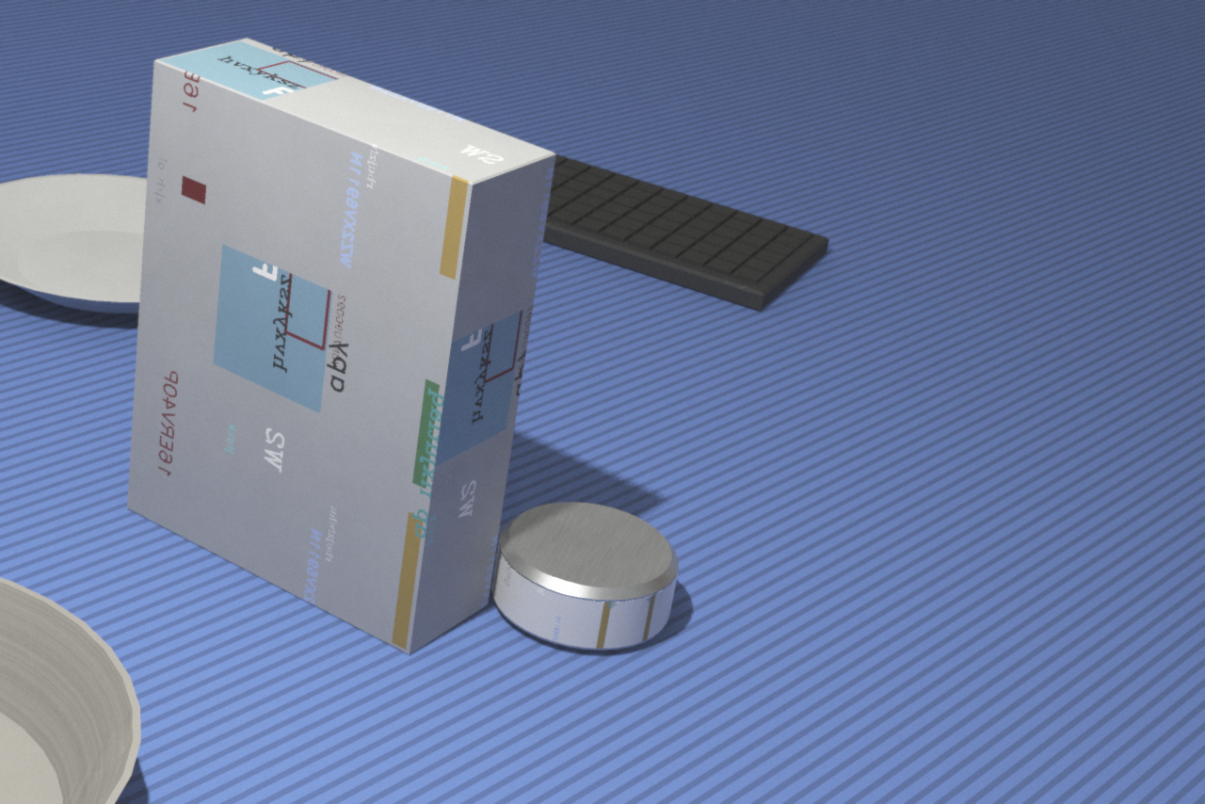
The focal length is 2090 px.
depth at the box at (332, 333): 898 mm
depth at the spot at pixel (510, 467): 1104 mm
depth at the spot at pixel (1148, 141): 1813 mm
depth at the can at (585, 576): 948 mm
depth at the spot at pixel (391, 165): 852 mm
